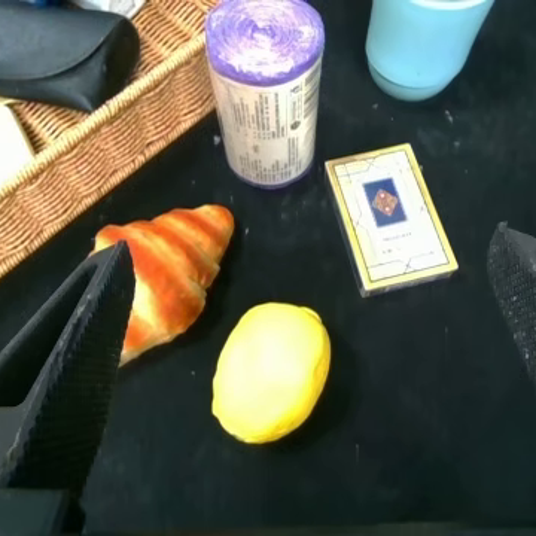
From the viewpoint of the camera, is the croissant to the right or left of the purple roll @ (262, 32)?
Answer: left
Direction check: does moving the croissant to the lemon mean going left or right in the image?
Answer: right
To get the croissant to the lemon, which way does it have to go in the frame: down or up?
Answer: down
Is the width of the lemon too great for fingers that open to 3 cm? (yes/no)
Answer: yes
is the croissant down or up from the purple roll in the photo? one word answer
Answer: down
